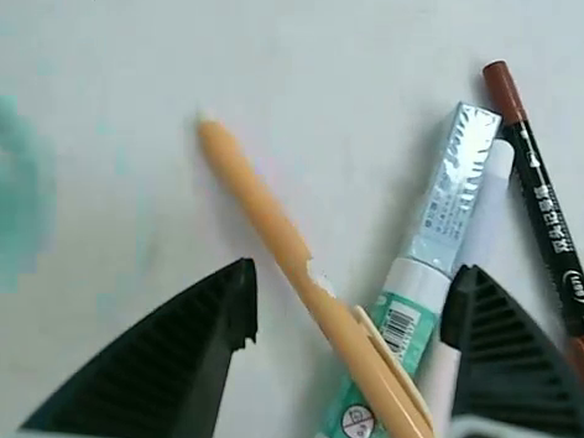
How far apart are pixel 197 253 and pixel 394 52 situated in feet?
0.35

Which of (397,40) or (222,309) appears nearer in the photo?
(222,309)

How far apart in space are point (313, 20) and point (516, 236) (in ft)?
0.37

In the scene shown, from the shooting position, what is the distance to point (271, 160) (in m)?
0.20

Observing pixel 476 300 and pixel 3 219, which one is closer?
pixel 476 300

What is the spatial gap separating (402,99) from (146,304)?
0.392 ft

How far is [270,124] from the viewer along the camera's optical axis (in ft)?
0.67

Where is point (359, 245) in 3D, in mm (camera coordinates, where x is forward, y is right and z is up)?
(199, 24, -9)

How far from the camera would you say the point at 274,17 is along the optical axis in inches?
8.34

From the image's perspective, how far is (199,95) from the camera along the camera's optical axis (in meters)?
0.20

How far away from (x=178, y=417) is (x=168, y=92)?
0.465ft

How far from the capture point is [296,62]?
21.0 centimetres

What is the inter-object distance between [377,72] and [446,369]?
0.361 feet

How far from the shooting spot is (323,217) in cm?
20.0

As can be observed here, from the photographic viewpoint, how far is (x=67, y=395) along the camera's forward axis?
0.09 metres

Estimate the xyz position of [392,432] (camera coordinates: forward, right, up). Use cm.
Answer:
(16.4, 2.9, -6.1)

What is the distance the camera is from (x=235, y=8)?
0.21m

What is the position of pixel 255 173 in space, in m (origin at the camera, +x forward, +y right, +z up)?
(0.196, -0.013, 0.016)

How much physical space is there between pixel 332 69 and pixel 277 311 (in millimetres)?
93

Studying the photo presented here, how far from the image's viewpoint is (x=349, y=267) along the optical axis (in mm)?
197

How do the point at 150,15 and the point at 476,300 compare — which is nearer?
the point at 476,300
